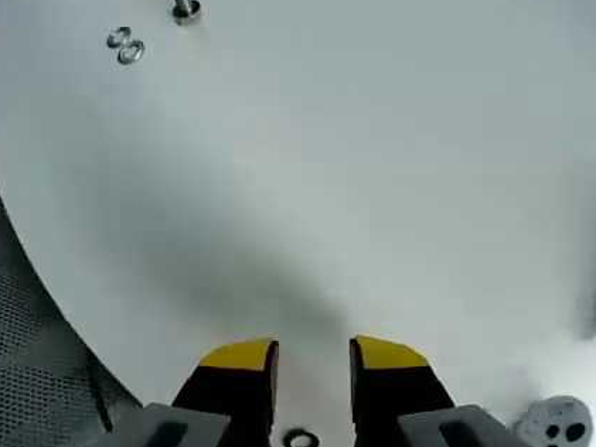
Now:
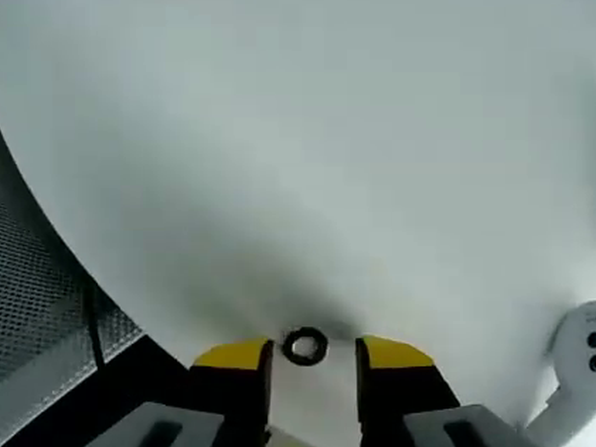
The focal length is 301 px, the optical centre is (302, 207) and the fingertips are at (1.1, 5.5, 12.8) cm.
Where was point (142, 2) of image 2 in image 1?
[144, 85]
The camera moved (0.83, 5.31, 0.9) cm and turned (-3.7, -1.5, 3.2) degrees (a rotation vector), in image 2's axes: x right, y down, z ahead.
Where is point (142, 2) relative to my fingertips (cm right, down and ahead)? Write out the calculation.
Match in image 1: (144, 85)
Lens distortion: too large to triangulate
Depth ≈ 13.6 cm
Right of the camera ≈ -10.1 cm
Down from the camera ≈ -13.0 cm
From the fingertips = (right, down, depth) - fingertips = (-10.1, -13.0, 13.6) - (1.1, 5.5, 12.8) = (-11.2, -18.5, 0.8) cm
Between the fingers? no
